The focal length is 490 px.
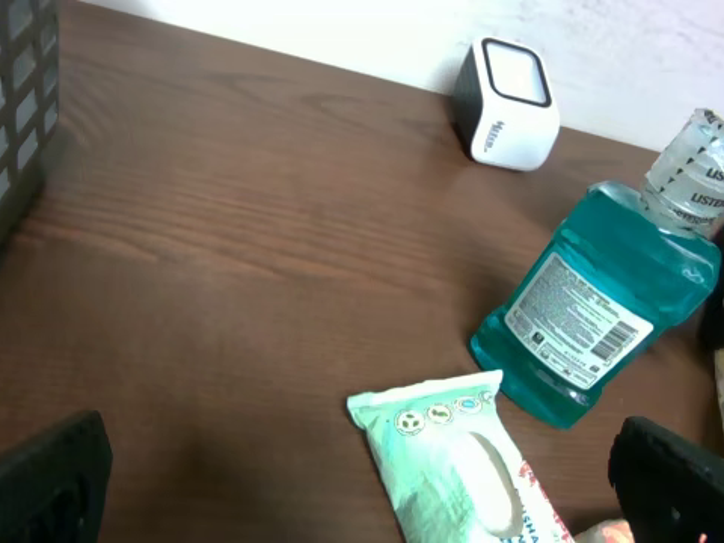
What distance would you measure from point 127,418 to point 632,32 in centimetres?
62.9

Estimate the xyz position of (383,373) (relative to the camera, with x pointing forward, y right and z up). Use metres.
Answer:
(0.280, 0.013, -0.058)

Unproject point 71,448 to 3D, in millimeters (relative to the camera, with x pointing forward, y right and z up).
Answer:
(83, -49, -30)

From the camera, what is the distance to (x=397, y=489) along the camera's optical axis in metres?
0.220

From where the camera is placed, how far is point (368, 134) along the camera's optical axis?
468mm

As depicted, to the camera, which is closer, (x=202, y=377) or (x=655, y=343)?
(x=202, y=377)

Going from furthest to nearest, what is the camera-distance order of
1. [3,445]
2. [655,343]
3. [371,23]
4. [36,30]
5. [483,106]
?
[371,23] > [483,106] > [655,343] > [36,30] > [3,445]

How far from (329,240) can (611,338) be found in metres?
0.189

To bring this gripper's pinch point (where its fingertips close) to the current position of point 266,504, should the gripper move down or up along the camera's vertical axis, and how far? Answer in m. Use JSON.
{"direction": "down", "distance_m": 0.068}

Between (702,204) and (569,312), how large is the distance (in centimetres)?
7.7

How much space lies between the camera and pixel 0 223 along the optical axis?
0.240 m

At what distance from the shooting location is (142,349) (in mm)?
248

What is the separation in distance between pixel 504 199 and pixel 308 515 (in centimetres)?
33.5

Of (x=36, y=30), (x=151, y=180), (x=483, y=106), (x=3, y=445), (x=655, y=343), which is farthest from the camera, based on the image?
(x=483, y=106)

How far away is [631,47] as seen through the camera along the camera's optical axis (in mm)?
561

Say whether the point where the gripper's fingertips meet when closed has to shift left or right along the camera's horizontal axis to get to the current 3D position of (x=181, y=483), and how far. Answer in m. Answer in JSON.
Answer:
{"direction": "left", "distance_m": 0.078}

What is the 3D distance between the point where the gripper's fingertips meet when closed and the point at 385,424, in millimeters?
142

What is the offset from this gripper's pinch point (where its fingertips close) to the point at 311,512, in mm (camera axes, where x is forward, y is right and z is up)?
(121, -24, -73)

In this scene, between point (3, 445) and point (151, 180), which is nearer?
point (3, 445)

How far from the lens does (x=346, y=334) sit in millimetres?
292

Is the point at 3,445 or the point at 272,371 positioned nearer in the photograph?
the point at 3,445

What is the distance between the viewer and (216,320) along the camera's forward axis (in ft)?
0.897

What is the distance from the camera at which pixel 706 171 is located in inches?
7.33

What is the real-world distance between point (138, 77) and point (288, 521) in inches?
15.05

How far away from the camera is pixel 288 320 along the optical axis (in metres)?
0.287

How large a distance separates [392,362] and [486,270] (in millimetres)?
127

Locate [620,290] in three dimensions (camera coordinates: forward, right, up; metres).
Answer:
(0.226, 0.121, -0.009)
